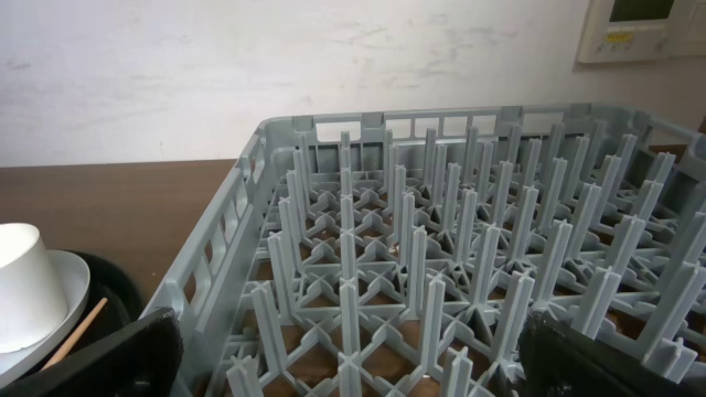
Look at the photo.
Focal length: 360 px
Question: How far across, left or right, is the wooden chopstick at column 74, row 336 from the jaws?
(A) 20.8 cm right (B) 20.8 cm left
Answer: (B)

Question: what depth is the wooden chopstick at column 74, row 336 at
(A) 56.6 cm (B) 26.7 cm (C) 12.6 cm
Answer: (B)

